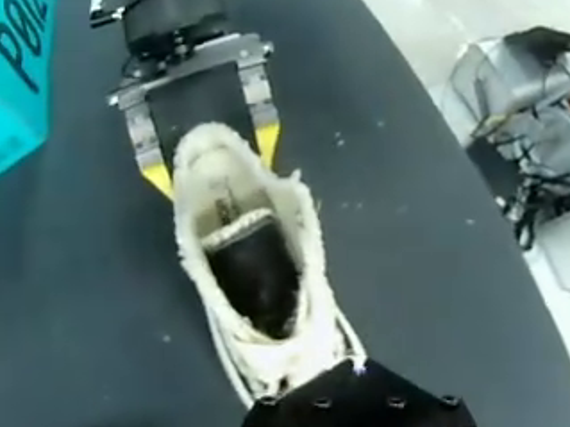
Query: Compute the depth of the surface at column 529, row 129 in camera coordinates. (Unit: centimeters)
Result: 89.9
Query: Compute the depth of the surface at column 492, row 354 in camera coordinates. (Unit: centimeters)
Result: 28.1
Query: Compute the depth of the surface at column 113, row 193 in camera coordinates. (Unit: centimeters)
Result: 33.3
